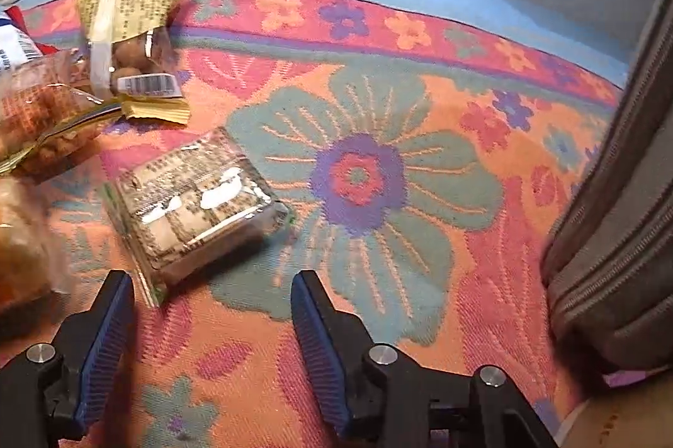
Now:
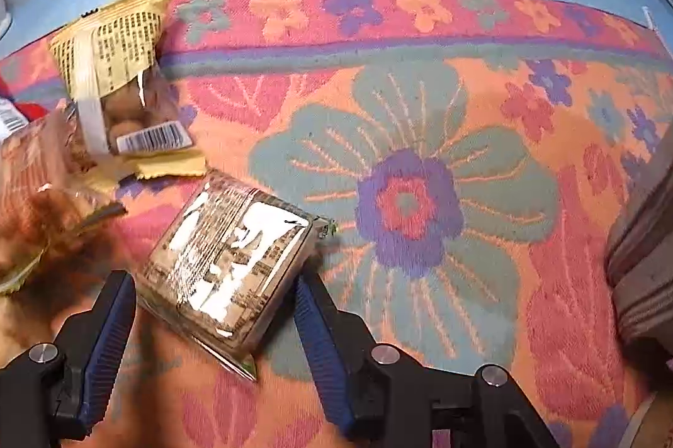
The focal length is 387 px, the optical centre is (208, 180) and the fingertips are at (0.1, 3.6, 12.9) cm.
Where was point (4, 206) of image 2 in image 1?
[10, 105]
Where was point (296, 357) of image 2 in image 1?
[237, 290]
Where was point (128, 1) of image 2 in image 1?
out of view
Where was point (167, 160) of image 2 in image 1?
[157, 106]
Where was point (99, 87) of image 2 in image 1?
[114, 34]
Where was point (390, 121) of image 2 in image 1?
[356, 110]
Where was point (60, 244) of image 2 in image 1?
[53, 143]
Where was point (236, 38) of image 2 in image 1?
[238, 23]
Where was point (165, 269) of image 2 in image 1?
[133, 195]
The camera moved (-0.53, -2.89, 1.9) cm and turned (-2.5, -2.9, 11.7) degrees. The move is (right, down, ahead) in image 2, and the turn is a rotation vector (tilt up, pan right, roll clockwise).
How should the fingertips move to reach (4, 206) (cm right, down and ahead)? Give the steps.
Same point in image 1: (10, 105)
Lens distortion: too large to triangulate
Depth ≈ 12.2 cm
Right of the camera ≈ -7.1 cm
Down from the camera ≈ 0.9 cm
Offset = (right, down, depth) − fingertips = (-7.1, 0.9, 12.2) − (0.1, 3.6, 12.9) = (-7.2, -2.7, -0.7) cm
Is that point where the fingertips would close? no
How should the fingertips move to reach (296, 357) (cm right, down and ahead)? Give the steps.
Same point in image 1: (237, 290)
Lens distortion: too large to triangulate
Depth ≈ 11.1 cm
Right of the camera ≈ 2.8 cm
Down from the camera ≈ 5.6 cm
Offset = (right, down, depth) − fingertips = (2.8, 5.6, 11.1) − (0.1, 3.6, 12.9) = (2.7, 2.0, -1.8) cm
Is that point where the fingertips would close? maybe
